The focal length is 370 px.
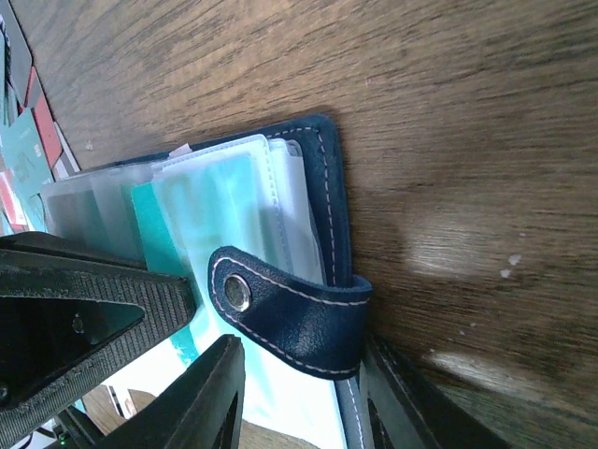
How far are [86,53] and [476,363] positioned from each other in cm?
19.6

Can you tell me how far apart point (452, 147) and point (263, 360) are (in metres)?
0.080

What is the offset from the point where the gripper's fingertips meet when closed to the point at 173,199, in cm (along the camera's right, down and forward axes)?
(-4.1, -4.2, 2.0)

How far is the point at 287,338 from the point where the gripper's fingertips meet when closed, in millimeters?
15

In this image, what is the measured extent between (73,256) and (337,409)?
10.3 centimetres

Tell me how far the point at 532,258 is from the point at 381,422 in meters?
0.047

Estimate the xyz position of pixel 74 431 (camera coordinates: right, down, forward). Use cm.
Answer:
(-27.1, 25.2, 43.9)

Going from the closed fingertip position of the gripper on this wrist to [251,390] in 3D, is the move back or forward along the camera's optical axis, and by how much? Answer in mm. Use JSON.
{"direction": "forward", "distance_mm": 23}

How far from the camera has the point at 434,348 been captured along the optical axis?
8.4cm

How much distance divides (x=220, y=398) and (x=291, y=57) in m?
0.080

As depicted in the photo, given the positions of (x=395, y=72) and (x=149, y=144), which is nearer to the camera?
(x=395, y=72)

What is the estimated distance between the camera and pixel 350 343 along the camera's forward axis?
80mm

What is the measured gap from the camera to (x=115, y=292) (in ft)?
0.383

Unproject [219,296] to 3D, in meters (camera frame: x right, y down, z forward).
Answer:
(-0.020, 0.019, 0.093)

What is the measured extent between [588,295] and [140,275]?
11.7cm

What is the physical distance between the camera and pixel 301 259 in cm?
8.9

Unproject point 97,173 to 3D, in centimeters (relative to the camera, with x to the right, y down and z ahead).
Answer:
(-8.2, -2.1, 14.9)

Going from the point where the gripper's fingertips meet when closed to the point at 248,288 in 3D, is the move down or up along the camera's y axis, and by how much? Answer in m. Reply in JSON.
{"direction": "up", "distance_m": 0.019}

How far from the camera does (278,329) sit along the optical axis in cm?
8.4

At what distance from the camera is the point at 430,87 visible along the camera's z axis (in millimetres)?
70

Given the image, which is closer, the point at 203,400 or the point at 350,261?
the point at 203,400

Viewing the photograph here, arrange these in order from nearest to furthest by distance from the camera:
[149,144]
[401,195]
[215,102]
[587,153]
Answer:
[587,153]
[401,195]
[215,102]
[149,144]

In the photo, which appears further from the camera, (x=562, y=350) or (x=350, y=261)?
(x=350, y=261)

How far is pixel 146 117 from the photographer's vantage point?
14.4cm

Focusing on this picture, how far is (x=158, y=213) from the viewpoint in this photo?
4.77 inches

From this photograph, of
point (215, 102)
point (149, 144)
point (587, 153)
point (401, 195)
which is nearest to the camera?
point (587, 153)

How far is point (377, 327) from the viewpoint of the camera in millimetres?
94
